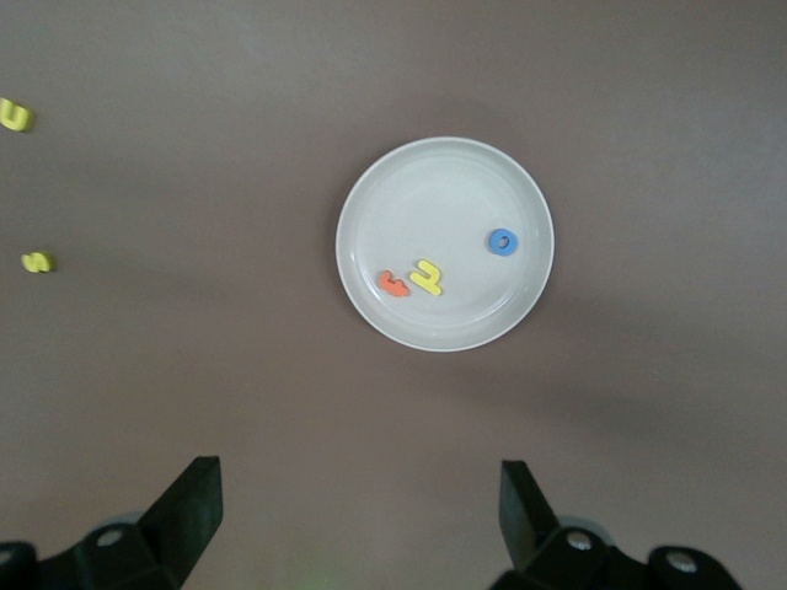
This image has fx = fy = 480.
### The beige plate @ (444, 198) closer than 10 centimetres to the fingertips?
No.

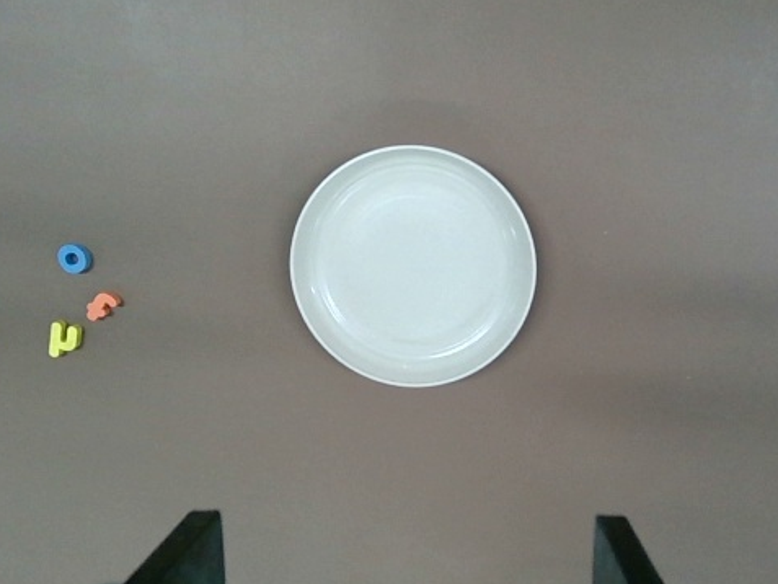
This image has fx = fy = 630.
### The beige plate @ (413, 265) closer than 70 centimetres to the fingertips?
Yes.

